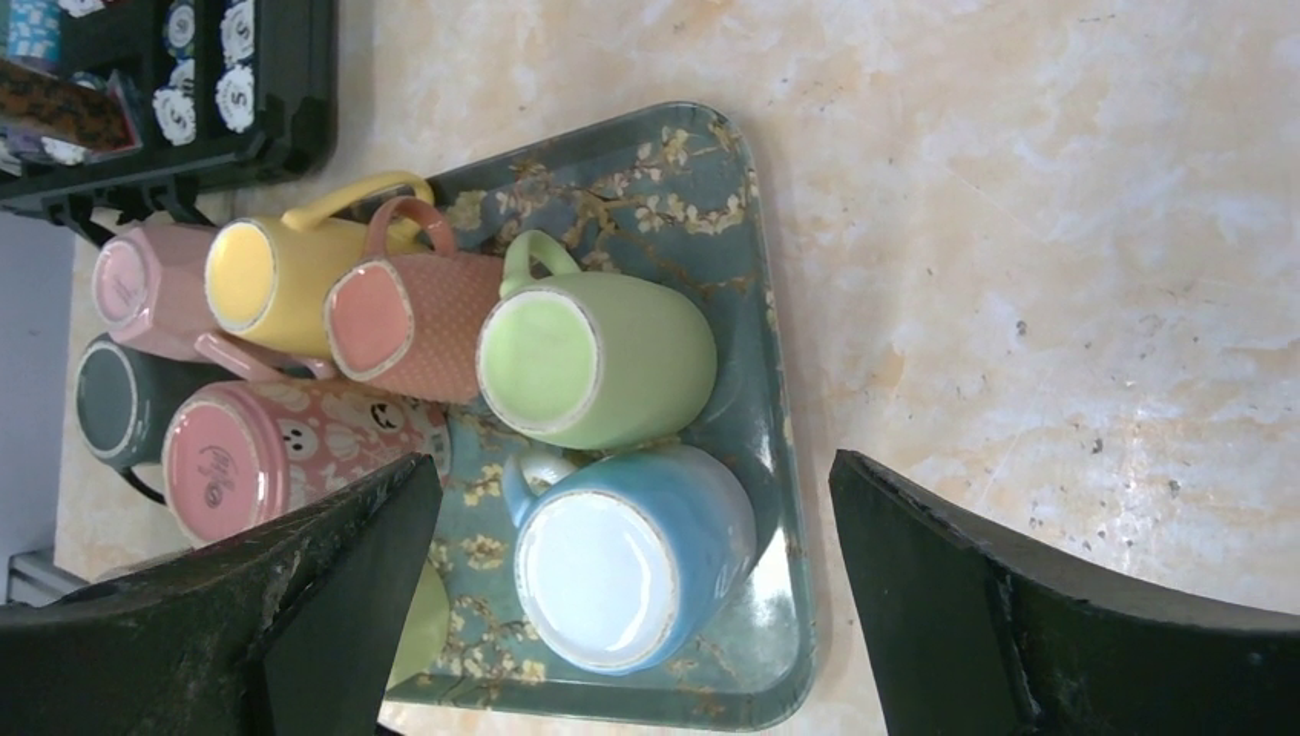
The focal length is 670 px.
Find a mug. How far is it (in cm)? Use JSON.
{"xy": [638, 545], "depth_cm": 25.1}
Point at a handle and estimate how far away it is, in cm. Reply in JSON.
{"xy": [534, 244], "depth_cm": 30.4}
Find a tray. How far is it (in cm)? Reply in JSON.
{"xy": [638, 187], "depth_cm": 34.9}
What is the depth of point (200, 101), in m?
0.409
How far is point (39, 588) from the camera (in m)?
0.597
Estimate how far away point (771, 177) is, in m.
0.325
